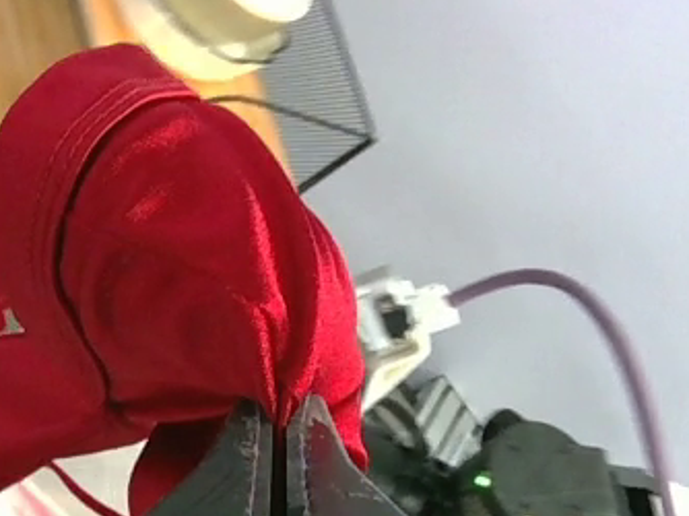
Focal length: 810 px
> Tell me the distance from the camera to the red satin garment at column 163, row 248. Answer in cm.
~12.9 centimeters
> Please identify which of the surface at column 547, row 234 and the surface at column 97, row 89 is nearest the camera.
the surface at column 97, row 89
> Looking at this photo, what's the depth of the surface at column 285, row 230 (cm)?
~13.2 centimeters
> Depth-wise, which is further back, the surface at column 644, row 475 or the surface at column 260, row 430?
the surface at column 644, row 475
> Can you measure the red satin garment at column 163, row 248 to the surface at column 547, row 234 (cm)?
~70.7 centimeters
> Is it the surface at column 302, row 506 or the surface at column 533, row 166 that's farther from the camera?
the surface at column 533, row 166
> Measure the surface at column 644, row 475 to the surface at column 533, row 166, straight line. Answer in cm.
~36.2 centimeters
